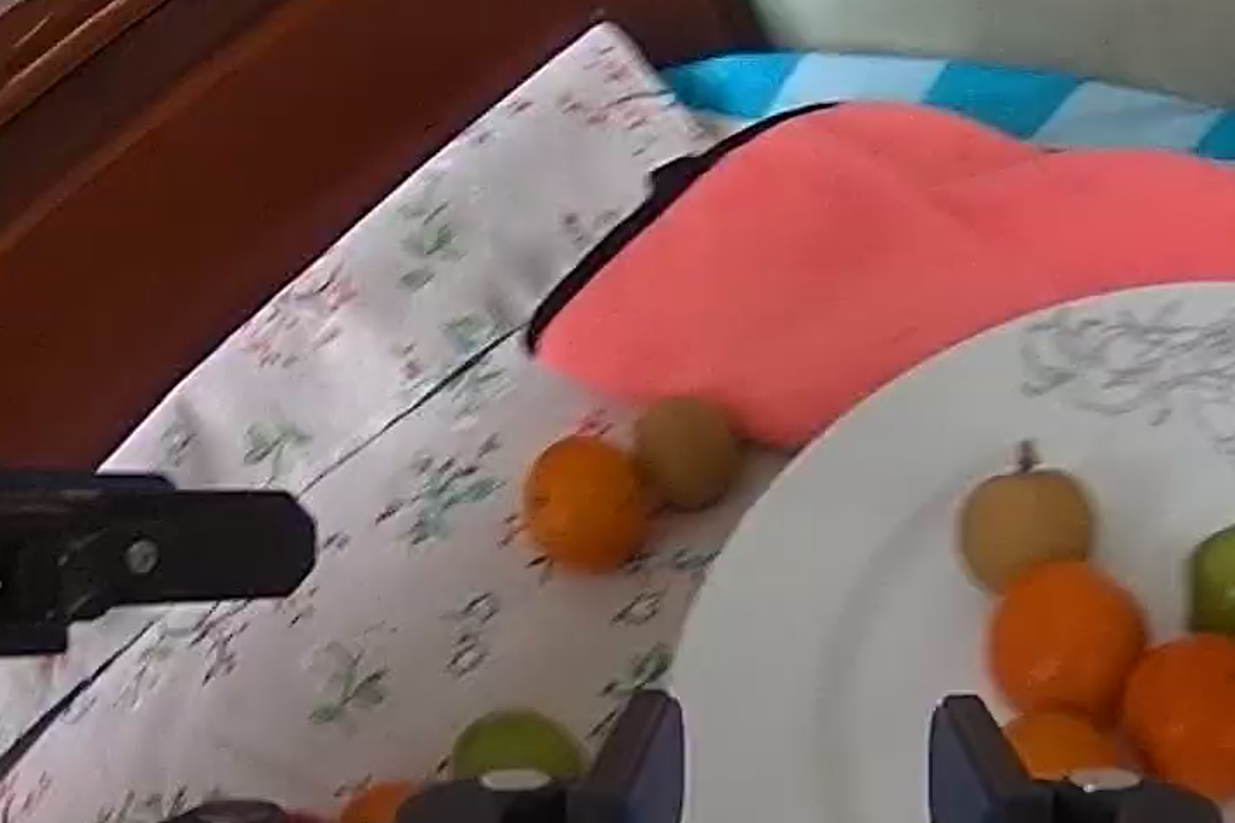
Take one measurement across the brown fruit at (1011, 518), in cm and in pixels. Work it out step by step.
Physical size: about 2.8 cm
Edge pixels: (956, 539), (1086, 490)
Size in pixels = sqrt((1086 - 956)^2 + (539 - 490)^2) = 139 px
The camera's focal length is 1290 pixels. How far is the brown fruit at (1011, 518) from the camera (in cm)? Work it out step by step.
Distance = focal length * physical size / size in pixels = 1290 * 2.8 / 139 = 26.0 cm
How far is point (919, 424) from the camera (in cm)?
29.9
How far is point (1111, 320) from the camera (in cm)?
30.0
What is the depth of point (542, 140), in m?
0.454
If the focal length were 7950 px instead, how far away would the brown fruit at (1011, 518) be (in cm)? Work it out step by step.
Distance = focal length * physical size / size in pixels = 7950 * 2.8 / 139 = 160.1 cm
